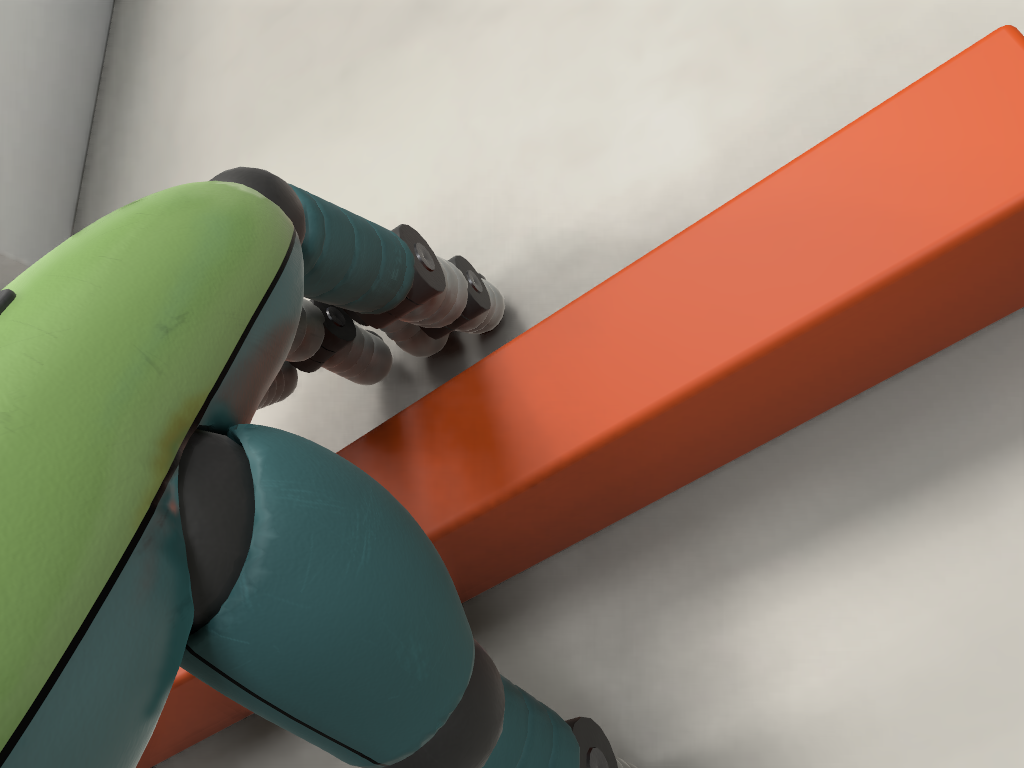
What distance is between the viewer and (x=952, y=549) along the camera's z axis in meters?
0.155

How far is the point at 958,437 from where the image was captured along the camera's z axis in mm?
160

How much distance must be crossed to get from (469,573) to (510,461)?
0.118ft

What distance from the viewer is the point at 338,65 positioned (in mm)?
302

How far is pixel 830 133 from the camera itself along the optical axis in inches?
7.63

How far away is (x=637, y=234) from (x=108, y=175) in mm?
249

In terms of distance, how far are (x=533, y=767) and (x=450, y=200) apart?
0.161 metres

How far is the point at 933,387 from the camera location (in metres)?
0.166

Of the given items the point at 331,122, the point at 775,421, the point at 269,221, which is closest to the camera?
the point at 269,221

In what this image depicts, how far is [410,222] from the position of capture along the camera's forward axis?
10.13 inches

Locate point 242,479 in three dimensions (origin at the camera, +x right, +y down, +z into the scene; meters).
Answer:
(-0.029, 0.010, 0.098)

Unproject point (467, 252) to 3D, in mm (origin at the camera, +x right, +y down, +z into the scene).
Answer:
(-12, -35, 241)

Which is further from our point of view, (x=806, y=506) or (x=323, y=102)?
(x=323, y=102)

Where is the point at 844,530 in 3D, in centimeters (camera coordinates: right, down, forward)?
(6.1, 2.7, 16.6)

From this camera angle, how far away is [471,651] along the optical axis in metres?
0.120

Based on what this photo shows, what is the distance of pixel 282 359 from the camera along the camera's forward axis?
0.401 ft

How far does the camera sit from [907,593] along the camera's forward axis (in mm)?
157

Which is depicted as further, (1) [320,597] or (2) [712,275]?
(2) [712,275]

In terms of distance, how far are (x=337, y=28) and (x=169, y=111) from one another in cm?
8.8

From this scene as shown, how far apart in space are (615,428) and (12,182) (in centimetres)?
29.4

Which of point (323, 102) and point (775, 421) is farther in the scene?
point (323, 102)

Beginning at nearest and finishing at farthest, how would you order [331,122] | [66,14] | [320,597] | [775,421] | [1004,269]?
1. [320,597]
2. [1004,269]
3. [775,421]
4. [331,122]
5. [66,14]

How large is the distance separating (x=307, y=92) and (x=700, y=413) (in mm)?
207
